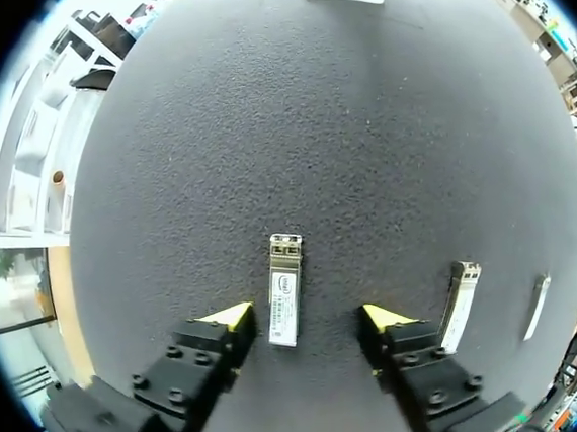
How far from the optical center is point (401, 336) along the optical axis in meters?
0.061

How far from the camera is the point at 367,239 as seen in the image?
0.096 m

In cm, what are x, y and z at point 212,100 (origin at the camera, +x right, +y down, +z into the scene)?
(-5.1, -7.5, 11.8)

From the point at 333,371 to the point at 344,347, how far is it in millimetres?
17

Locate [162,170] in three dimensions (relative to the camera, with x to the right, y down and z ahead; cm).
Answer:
(-8.1, -3.0, 11.7)

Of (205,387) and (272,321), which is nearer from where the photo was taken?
(205,387)

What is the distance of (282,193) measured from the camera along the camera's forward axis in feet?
0.343

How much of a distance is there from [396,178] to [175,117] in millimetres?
143

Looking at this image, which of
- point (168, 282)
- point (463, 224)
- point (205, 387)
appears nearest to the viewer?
point (205, 387)

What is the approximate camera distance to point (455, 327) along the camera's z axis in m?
0.079

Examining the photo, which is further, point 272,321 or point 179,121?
point 179,121

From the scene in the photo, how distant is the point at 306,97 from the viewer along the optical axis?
0.109 m

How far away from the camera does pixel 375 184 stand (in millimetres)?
98

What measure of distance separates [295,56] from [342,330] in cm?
16.8

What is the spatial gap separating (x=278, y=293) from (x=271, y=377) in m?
0.055

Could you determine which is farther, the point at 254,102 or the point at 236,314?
the point at 254,102

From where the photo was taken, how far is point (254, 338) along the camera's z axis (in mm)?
99

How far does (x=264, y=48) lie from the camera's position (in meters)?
0.118

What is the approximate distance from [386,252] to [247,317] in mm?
75

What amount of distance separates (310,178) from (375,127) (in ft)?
0.151

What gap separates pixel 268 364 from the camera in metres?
0.096

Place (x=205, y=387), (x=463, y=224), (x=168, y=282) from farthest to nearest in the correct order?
(x=168, y=282)
(x=463, y=224)
(x=205, y=387)

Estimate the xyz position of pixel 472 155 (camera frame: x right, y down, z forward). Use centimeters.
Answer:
(11.1, -4.0, 9.1)
